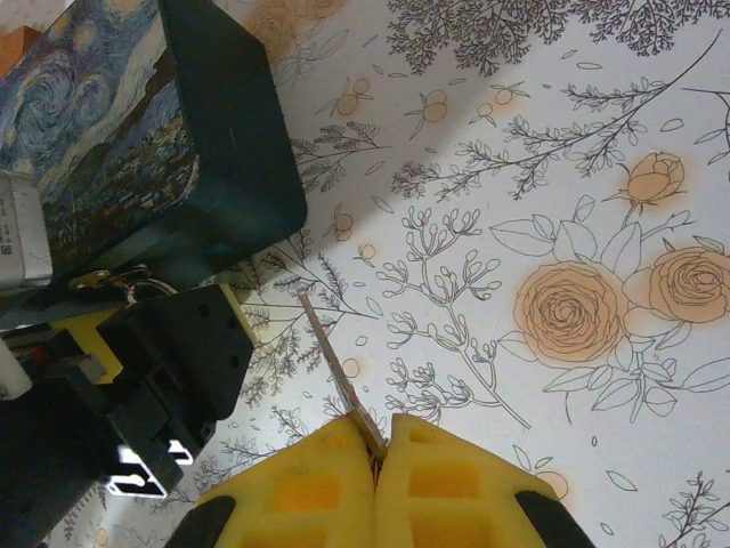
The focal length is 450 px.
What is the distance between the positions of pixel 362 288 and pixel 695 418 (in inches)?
5.32

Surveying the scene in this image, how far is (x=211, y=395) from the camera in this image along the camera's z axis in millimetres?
181

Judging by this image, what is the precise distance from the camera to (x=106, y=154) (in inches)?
7.36

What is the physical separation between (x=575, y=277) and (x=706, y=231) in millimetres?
44

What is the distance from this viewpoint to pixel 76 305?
0.721 ft

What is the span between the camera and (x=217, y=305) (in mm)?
197

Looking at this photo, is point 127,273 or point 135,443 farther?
point 127,273

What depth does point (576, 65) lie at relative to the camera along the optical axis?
0.176m

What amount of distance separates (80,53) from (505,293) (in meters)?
0.220

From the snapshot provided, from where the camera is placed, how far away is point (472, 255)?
0.188m

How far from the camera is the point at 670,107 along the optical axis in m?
0.160

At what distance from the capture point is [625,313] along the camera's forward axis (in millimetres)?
160

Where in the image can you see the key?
(331, 357)

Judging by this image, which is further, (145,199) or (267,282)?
(267,282)

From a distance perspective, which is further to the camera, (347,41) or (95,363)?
(347,41)

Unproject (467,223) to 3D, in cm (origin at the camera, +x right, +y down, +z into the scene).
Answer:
(4.2, -2.1, 19.0)

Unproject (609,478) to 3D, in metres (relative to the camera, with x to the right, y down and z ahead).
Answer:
(0.086, 0.073, 0.157)

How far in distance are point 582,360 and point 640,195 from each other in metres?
0.064
